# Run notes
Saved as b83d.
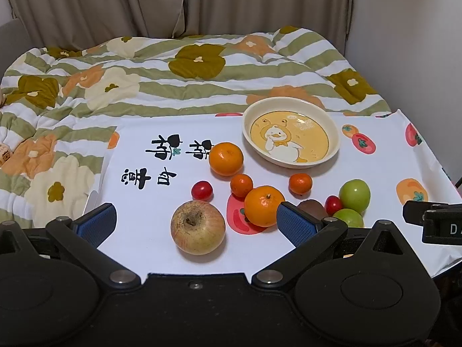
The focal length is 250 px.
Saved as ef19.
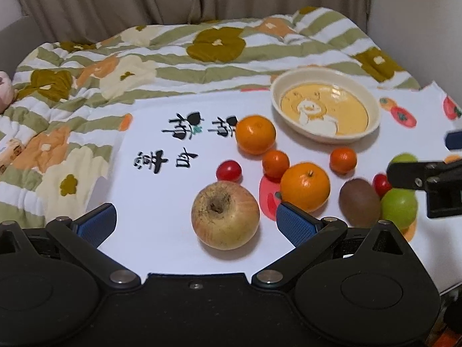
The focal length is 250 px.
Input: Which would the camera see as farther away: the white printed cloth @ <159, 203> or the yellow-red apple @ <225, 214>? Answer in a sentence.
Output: Between the white printed cloth @ <159, 203> and the yellow-red apple @ <225, 214>, the one lying at greater depth is the white printed cloth.
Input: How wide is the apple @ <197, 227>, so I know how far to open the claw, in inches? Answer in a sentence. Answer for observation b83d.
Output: From the image, the width of the apple @ <197, 227> is estimated at 2.8in.
